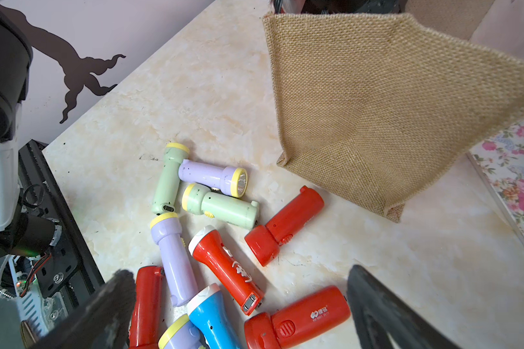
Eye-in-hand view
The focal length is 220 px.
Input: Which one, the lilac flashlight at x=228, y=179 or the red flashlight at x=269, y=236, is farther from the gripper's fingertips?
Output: the lilac flashlight
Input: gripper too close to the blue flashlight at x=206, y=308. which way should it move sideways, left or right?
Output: right
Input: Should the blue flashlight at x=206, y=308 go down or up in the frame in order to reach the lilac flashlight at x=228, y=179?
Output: up
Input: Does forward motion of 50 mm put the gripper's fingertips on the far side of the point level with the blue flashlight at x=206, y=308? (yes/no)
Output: no
